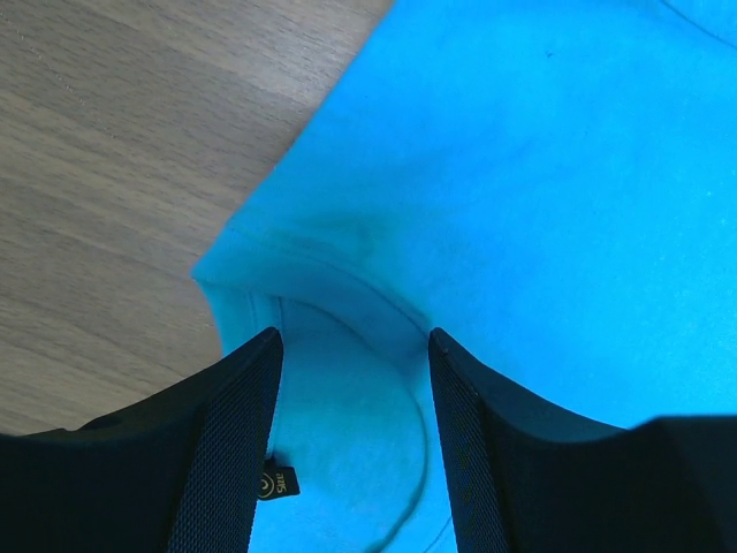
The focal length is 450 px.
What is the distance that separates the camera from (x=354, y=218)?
0.143 meters

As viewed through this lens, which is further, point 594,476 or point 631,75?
point 631,75

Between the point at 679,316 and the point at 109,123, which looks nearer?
the point at 109,123

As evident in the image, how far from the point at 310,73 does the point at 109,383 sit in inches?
5.03

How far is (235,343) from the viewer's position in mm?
158

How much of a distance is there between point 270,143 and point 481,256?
0.250 ft

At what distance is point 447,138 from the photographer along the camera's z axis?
0.450ft

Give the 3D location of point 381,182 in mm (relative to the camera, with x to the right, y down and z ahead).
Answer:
(3, -31, 140)

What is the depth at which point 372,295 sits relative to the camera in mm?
151

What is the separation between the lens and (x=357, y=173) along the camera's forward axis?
0.457ft

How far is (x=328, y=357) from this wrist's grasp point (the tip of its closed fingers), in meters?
0.016

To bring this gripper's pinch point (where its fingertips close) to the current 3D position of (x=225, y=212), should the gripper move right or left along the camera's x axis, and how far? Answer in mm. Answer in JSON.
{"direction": "left", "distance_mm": 40}

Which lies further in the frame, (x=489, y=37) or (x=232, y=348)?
(x=232, y=348)

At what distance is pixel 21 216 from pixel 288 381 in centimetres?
10.2

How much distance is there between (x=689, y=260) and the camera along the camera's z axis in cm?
15.0

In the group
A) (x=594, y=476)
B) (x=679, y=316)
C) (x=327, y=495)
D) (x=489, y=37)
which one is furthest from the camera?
(x=327, y=495)

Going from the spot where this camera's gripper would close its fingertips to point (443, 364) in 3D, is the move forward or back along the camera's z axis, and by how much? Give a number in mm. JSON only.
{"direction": "back", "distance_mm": 31}

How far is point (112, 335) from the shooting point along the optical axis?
156 mm

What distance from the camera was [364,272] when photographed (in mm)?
148

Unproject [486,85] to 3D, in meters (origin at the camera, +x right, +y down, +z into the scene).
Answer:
(0.034, -0.058, 0.132)

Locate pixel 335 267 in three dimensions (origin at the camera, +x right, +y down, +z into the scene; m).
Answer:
(-0.012, -0.005, 0.148)

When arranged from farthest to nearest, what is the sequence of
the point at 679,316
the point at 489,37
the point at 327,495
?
the point at 327,495 → the point at 679,316 → the point at 489,37

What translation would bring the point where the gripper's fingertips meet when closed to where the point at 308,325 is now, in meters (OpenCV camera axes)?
(-0.015, -0.004, 0.006)

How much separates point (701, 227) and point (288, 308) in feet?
0.457

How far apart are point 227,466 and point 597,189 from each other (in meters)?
0.131

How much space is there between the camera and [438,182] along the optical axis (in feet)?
0.462

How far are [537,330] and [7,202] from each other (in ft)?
0.587
